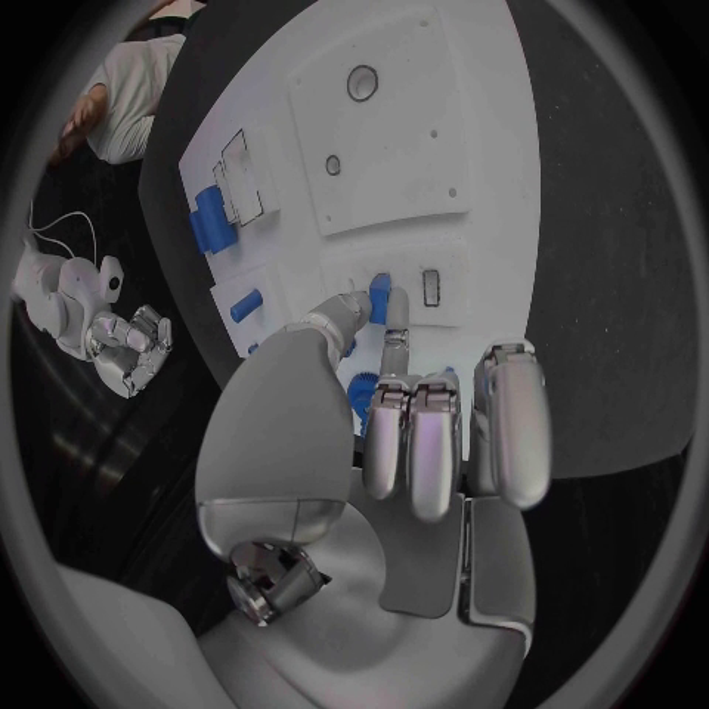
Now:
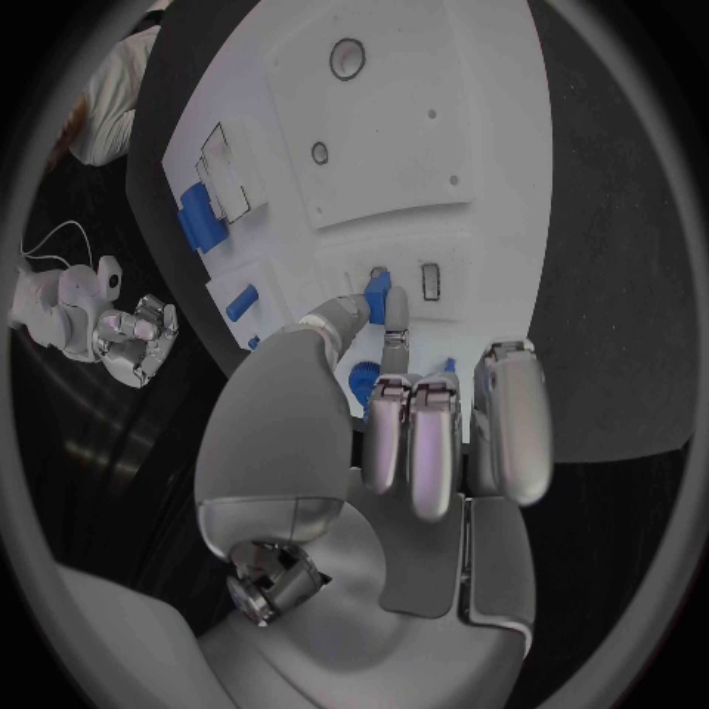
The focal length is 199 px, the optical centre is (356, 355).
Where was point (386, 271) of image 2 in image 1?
[389, 276]
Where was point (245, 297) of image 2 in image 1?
[250, 300]
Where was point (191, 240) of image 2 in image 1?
[200, 242]
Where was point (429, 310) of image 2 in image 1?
[429, 316]
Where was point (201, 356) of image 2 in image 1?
[197, 368]
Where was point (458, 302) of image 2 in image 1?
[456, 307]
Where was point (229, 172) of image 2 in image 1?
[245, 177]
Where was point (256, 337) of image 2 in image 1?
[256, 344]
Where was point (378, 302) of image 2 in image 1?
[380, 300]
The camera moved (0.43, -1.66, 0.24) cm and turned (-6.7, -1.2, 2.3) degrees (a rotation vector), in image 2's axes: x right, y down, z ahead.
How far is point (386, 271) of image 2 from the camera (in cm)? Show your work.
Same point in image 1: (389, 276)
Lens distortion: too large to triangulate
Depth by eye ≈ 13.3 cm
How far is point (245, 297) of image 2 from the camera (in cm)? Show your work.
Same point in image 1: (250, 300)
Lens distortion: too large to triangulate
Depth by eye ≈ 18.7 cm
